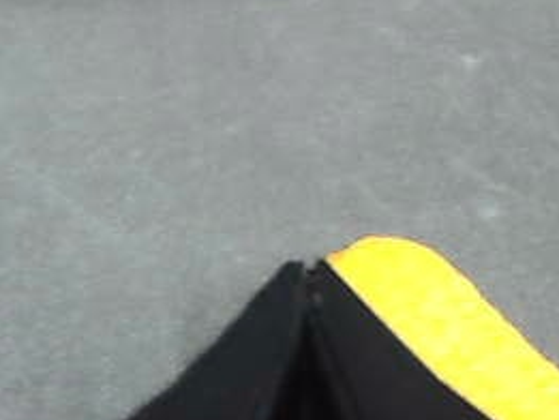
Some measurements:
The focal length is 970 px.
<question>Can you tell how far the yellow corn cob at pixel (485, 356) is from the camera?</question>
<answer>Its depth is about 8.4 in.</answer>
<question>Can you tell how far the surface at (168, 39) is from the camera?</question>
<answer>Its depth is about 14.4 in.</answer>
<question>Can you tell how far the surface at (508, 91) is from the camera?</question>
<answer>Its depth is about 13.5 in.</answer>
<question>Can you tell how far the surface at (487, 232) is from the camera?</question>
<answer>Its depth is about 11.6 in.</answer>
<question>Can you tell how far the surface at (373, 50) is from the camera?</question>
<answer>Its depth is about 14.2 in.</answer>
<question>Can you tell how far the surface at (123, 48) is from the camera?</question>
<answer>Its depth is about 14.2 in.</answer>
